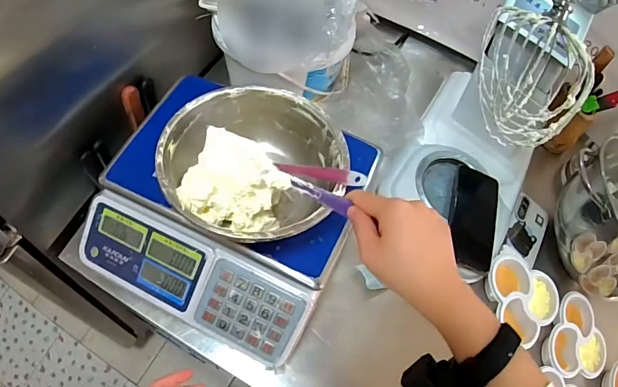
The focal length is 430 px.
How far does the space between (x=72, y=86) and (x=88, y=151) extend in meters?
0.112

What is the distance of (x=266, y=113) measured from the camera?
0.542 meters

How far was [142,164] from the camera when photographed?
538 mm

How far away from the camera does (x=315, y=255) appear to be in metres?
0.497

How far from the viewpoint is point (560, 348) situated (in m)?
0.579

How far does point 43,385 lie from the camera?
42.76 inches

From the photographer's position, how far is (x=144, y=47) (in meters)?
0.603

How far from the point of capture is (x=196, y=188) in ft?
1.525

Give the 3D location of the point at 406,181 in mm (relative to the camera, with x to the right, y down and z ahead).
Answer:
(153, -23, 657)

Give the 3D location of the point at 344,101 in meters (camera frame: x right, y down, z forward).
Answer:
(0.070, -0.166, 0.756)

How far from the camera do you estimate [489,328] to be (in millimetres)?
307

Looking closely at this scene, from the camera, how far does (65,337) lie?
117.5cm

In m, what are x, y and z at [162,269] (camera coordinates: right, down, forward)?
(-0.188, 0.097, 0.517)
